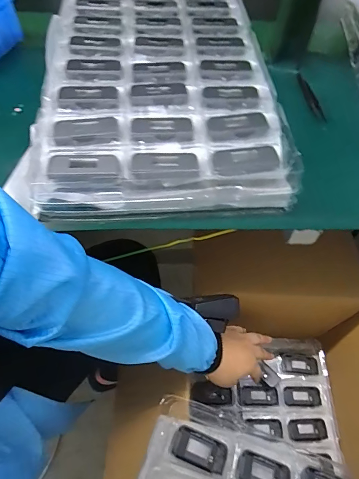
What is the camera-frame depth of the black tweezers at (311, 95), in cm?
50.5
